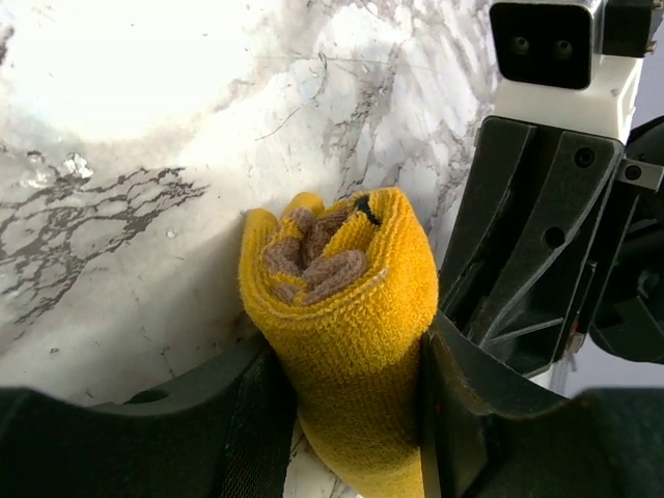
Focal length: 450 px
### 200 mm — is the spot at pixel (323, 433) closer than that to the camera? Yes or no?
yes

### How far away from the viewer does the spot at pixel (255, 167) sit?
169 mm

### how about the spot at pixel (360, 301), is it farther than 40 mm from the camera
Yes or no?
yes

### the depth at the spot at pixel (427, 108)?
321 mm

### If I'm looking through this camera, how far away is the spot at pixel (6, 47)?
109 mm

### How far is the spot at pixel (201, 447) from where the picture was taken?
61 mm

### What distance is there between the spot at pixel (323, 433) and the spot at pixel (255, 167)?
95 mm

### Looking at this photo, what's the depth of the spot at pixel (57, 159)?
114 mm

